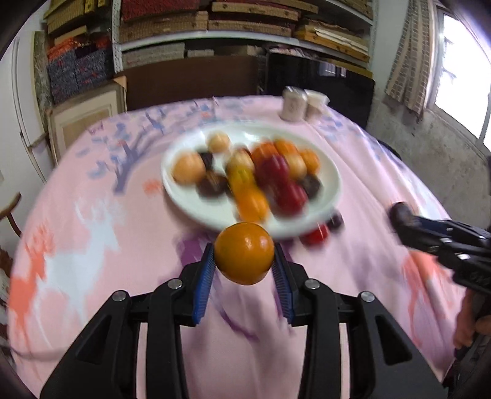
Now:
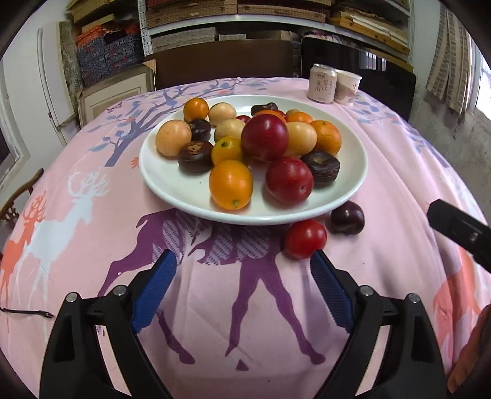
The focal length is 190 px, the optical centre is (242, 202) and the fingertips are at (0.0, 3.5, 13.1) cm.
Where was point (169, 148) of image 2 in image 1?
[188, 177]
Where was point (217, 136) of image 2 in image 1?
[231, 168]
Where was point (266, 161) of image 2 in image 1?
[275, 187]
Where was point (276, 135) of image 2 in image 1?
[283, 170]
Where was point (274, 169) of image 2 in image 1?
[283, 194]
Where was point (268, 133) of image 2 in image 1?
[277, 169]
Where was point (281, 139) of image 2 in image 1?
[286, 172]
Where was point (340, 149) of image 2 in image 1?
[319, 170]
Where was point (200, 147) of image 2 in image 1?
[216, 176]
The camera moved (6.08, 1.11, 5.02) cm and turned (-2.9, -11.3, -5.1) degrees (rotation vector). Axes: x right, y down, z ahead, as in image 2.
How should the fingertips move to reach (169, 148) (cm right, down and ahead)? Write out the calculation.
Match in image 1: (188, 177)
Lens distortion: too large to triangulate
Depth by eye ≈ 19.1 cm
Right of the camera ≈ -8.1 cm
Down from the camera ≈ -5.9 cm
Offset = (right, down, depth) - fingertips = (-8.1, -5.9, 19.1) - (0.0, 3.5, 13.1) = (-8.1, -9.4, 6.0) cm
Is that point where the fingertips would close? no
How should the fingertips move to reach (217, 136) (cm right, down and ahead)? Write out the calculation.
Match in image 1: (231, 168)
Lens distortion: small
With the camera's turn undone = (231, 168) rotated by (2.9, 11.3, 5.1) degrees = (272, 158)
Disparity in x = 272 - 217 = 55 px
Pixels from centre = 272 - 242 = 30 px
Depth = (focal length · move right - pixels from centre · move ahead) / disparity = (190 · 6.08 - 30 · 5.02) / 55 = (1155.2 - 150.6) / 55 = 1004.6 / 55 = 18.3 cm
Right of the camera ≈ -2.6 cm
Down from the camera ≈ -6.7 cm
Offset = (right, down, depth) - fingertips = (-2.6, -6.7, 18.3) - (0.0, 3.5, 13.1) = (-2.6, -10.2, 5.2) cm
Is that point where the fingertips would close? no
